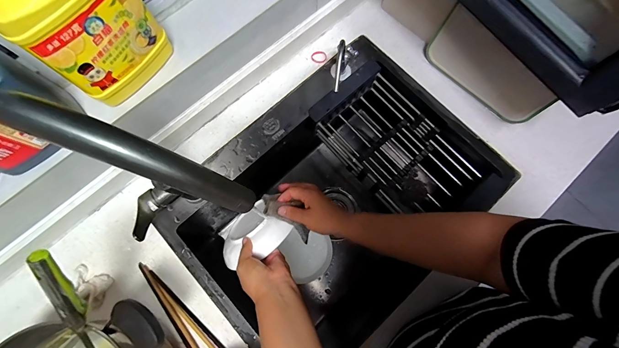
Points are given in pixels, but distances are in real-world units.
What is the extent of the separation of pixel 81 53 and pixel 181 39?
0.185m

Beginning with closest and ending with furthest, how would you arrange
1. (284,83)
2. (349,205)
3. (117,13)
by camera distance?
(117,13) → (284,83) → (349,205)

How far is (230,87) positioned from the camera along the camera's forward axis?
0.559m

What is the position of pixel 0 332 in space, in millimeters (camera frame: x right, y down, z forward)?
(-499, 257, 471)

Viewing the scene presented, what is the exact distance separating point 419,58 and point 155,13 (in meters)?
0.507

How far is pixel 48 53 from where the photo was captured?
0.329 m

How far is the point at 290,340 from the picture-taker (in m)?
0.333

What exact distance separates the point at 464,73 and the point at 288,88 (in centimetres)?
35.7

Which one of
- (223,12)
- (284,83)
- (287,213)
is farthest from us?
(284,83)

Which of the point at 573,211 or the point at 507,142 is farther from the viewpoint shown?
the point at 573,211

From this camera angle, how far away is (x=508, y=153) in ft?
1.874

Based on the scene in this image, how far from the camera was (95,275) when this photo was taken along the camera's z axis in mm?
511

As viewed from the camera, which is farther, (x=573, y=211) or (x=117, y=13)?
(x=573, y=211)

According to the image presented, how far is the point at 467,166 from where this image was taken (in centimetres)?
60.5

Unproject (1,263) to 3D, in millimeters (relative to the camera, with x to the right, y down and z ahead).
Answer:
(-526, 152, 497)

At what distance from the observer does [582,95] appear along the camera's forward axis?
0.379m

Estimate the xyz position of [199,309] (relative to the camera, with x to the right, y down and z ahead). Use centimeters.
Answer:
(-19.0, 23.4, 50.1)

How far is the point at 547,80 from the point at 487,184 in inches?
8.46

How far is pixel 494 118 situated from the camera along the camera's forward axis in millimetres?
584

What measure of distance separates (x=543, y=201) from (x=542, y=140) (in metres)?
0.117

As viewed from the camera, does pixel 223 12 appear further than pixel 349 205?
No

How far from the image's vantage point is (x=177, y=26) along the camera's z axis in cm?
49.9

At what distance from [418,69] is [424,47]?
5.2 centimetres
